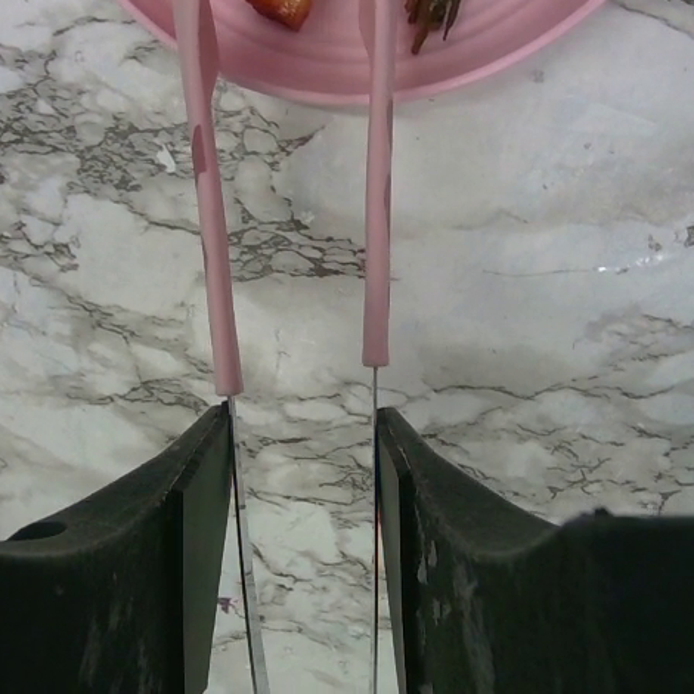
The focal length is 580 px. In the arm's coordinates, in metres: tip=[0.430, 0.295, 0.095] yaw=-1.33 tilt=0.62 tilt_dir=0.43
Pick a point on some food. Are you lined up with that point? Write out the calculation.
Food: at (427, 15)
Spot straight below the gripper: (345, 344)
Offset right in the picture ≈ 0.029 m
Offset up in the picture ≈ 0.108 m
Picture right, in the arm's axes = (cos(yaw), sin(yaw)) = (cos(-1.33), sin(-1.33)) = (0.238, -0.971)
Picture up, in the arm's axes = (-sin(yaw), cos(yaw)) = (0.971, 0.238)
Move = offset right · picture right + offset up · picture up = 0.029 · (0.238, -0.971) + 0.108 · (0.971, 0.238) = (0.112, -0.002) m
Goal = tip + move = (0.430, 0.295) + (0.112, -0.002) = (0.542, 0.293) m
Length of the move = √(0.112² + (-0.002)²) = 0.112 m
Lined up (within 0.02 m)? 0.112 ≥ 0.02, so no
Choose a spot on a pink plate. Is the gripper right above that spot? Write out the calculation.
Pink plate: at (316, 65)
Spot straight below the gripper: (345, 344)
Offset right in the picture ≈ -0.006 m
Offset up in the picture ≈ 0.096 m
Picture right, in the arm's axes = (cos(yaw), sin(yaw)) = (cos(-1.33), sin(-1.33)) = (0.238, -0.971)
Picture up, in the arm's axes = (-sin(yaw), cos(yaw)) = (0.971, 0.238)
Move = offset right · picture right + offset up · picture up = -0.006 · (0.238, -0.971) + 0.096 · (0.971, 0.238) = (0.092, 0.029) m
Goal = tip + move = (0.430, 0.295) + (0.092, 0.029) = (0.522, 0.324) m
Length of the move = √(0.092² + 0.029²) = 0.096 m
Lined up (within 0.02 m)? 0.096 ≥ 0.02, so no
